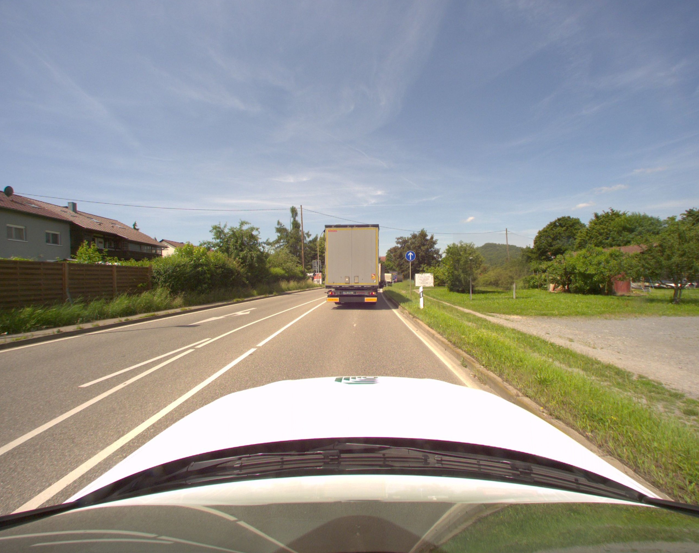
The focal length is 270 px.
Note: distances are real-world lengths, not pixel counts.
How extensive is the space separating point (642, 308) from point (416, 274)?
25535mm

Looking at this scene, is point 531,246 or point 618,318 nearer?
point 618,318

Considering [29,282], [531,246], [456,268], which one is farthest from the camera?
[531,246]

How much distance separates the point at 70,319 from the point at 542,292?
2837 cm

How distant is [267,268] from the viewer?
25.4 meters

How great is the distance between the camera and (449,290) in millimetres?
26585

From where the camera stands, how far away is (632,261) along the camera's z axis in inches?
554

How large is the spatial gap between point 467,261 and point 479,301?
2823 mm

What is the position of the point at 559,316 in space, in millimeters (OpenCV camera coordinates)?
(9587, 1783, 12028)

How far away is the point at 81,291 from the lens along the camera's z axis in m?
9.84

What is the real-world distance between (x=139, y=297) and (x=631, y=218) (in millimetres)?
58166

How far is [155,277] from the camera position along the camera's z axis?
13164 millimetres

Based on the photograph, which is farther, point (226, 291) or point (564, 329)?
point (226, 291)

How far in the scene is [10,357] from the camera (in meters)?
5.35

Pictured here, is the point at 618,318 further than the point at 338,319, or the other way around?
the point at 618,318

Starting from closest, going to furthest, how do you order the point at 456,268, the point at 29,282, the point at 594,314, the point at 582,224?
1. the point at 29,282
2. the point at 594,314
3. the point at 456,268
4. the point at 582,224

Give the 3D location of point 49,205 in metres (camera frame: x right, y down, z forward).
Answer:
(-32.37, -7.56, 29.02)

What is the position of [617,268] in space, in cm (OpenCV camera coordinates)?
(1603, -48, 1567)

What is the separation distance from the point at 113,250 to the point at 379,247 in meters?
36.0

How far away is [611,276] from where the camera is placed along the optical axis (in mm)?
17918

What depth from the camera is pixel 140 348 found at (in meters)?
5.94

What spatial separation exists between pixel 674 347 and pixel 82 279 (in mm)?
18371

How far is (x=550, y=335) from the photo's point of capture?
316 inches
